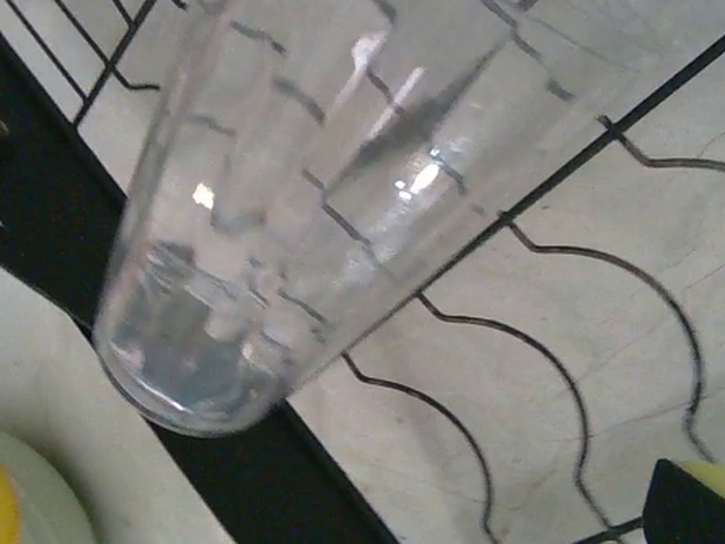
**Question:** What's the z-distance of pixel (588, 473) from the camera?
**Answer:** The depth is 0.215 metres.

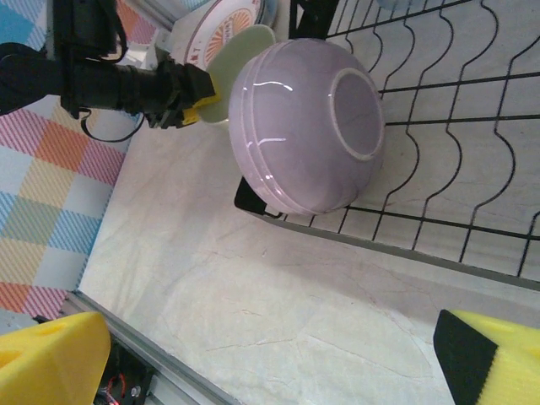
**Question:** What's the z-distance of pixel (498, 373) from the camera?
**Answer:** The depth is 0.069 metres.

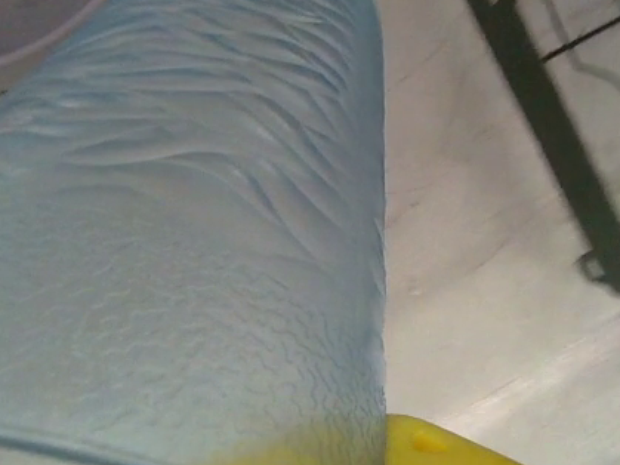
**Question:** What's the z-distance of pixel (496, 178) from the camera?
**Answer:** The depth is 0.298 metres.

